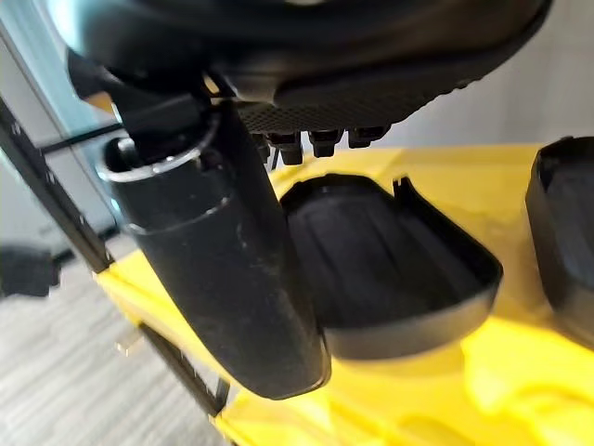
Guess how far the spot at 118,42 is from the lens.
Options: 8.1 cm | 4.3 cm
4.3 cm
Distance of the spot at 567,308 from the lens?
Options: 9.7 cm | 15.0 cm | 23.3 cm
15.0 cm
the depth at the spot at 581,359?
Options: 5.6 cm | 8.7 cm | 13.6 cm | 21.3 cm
13.6 cm
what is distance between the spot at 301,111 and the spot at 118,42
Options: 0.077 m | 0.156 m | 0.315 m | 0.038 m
0.038 m
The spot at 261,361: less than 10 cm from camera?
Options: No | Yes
Yes
